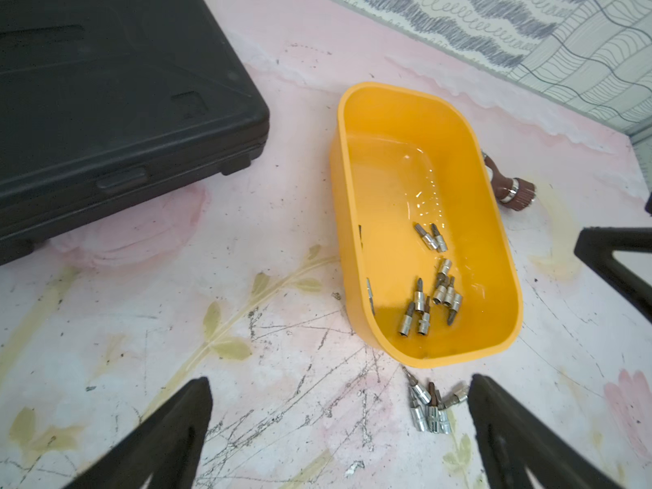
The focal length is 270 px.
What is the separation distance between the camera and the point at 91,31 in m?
0.191

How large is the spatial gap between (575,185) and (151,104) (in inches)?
23.62

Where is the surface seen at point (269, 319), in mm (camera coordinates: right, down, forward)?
(-46, 59, 237)

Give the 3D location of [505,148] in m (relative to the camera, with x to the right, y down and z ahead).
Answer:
(0.283, -0.140, 0.411)

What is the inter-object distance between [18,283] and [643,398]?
26.44 inches

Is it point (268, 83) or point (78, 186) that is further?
point (268, 83)

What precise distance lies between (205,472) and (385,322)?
17.4 centimetres

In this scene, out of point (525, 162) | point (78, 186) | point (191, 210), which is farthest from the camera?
point (525, 162)

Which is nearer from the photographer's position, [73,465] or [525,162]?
[73,465]

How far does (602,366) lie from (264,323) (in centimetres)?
43.7

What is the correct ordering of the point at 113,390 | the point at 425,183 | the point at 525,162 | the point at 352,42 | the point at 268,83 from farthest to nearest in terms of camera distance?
the point at 525,162, the point at 352,42, the point at 425,183, the point at 268,83, the point at 113,390

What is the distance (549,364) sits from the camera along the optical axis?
317 mm

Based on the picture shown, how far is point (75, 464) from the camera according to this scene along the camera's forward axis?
7.08 inches

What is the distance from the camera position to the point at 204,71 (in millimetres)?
210

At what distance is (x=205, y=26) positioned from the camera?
22.2 centimetres

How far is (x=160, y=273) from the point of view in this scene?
222 millimetres

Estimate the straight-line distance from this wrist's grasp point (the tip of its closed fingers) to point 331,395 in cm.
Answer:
15.6

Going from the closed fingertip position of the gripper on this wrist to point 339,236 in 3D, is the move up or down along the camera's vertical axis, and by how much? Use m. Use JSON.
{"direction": "up", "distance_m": 0.055}

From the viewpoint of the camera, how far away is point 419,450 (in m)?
0.244

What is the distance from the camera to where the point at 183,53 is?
0.208 meters

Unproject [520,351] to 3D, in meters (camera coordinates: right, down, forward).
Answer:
(0.226, 0.116, 0.309)

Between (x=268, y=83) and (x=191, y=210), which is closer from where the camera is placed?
(x=191, y=210)

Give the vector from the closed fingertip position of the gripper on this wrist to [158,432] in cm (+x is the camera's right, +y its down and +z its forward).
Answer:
(-4.8, -0.3, -2.2)

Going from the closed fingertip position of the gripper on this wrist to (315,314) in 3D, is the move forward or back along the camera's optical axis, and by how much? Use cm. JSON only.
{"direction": "forward", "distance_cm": 15.4}

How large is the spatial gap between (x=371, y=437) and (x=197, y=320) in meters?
0.170

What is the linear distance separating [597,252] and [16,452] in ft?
1.120

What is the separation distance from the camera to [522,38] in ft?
1.440
